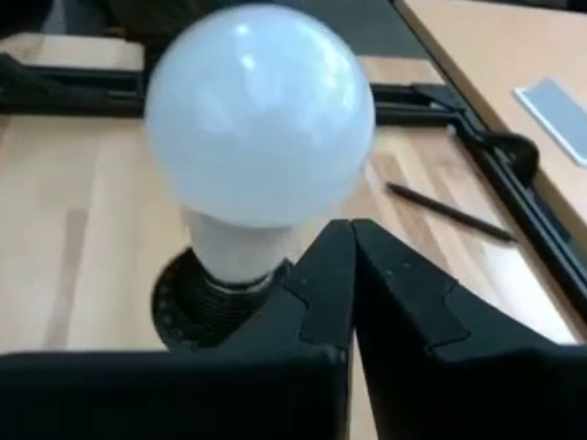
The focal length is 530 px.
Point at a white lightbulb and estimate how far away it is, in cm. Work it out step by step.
Pixel: (258, 100)
Edge pixels: (218, 13), (304, 220)
Size in pixels = √((304 - 218)² + (220 - 13)²) = 224 px
Physical size ≈ 5.5 cm
Distance = focal length × physical size / size in pixels = 530 × 5.5 / 224 = 13.0 cm
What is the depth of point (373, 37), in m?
2.552
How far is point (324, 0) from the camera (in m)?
2.813
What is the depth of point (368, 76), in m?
0.733
